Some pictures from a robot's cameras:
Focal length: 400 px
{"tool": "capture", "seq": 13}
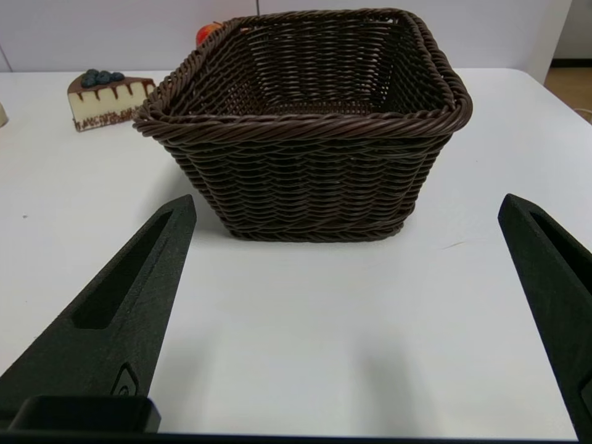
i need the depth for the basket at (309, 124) About 205 millimeters
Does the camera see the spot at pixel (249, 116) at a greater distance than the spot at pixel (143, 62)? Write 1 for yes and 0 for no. 0
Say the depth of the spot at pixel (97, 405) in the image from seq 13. About 63 millimeters
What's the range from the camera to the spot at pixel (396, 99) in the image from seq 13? About 375 millimeters
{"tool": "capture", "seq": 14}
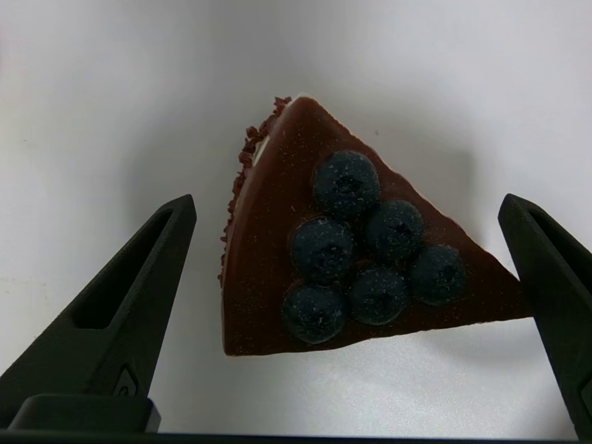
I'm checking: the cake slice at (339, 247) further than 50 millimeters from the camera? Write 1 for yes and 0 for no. 1
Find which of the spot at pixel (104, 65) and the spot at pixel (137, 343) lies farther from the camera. The spot at pixel (104, 65)
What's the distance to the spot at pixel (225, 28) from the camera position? About 143 millimeters
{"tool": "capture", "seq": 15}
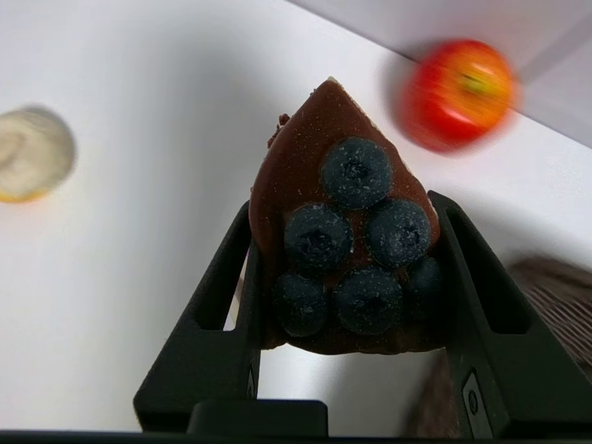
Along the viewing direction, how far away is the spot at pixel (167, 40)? About 333 millimeters
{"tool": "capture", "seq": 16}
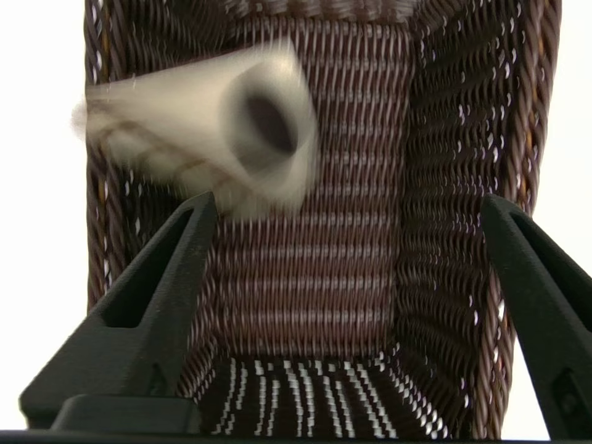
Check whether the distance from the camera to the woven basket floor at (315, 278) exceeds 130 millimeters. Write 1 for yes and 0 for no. 1
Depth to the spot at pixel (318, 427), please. About 221 millimeters
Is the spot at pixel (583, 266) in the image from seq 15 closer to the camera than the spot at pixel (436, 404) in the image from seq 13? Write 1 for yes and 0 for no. 0
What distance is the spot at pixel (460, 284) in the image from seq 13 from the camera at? About 257 millimeters
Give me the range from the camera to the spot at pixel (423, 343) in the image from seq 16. About 246 millimeters
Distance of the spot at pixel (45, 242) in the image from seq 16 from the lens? About 282 millimeters
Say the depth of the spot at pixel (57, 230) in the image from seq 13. About 315 millimeters
